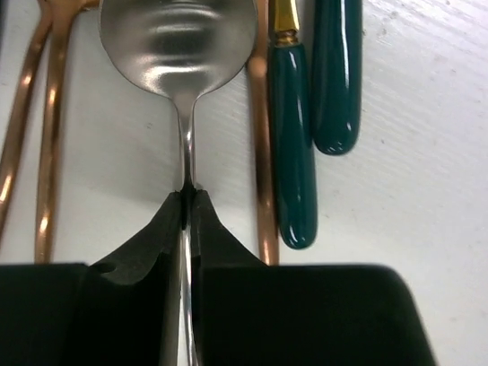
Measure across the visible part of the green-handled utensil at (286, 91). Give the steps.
Physical size ≈ 1.3 cm
Edge pixels: (270, 93), (309, 90)
Size in the image = sqrt((309 - 270)^2 + (93 - 90)^2) = 39 px
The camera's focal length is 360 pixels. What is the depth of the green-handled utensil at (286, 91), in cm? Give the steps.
Distance = focal length * physical size / size in the image = 360 * 1.3 / 39 = 12.0 cm
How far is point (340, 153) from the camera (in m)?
0.12
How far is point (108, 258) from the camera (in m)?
0.08
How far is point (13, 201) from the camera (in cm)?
15.6
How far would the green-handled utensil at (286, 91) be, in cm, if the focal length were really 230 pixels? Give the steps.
Distance = focal length * physical size / size in the image = 230 * 1.3 / 39 = 7.7 cm
